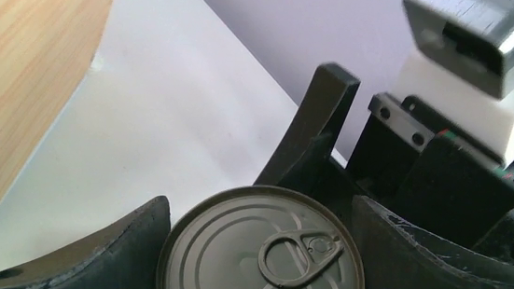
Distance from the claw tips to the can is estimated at 3.3 centimetres.
